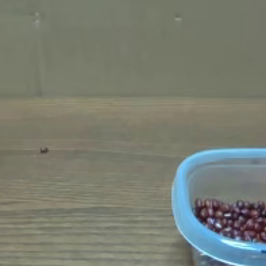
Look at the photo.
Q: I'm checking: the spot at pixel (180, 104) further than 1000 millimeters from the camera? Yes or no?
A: No
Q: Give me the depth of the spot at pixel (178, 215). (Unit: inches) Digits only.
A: 11.4
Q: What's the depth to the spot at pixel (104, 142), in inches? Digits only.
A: 20.4
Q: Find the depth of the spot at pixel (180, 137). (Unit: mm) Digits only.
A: 528
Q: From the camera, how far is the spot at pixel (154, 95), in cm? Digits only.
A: 63.6
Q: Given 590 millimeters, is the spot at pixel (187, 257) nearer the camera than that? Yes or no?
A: Yes
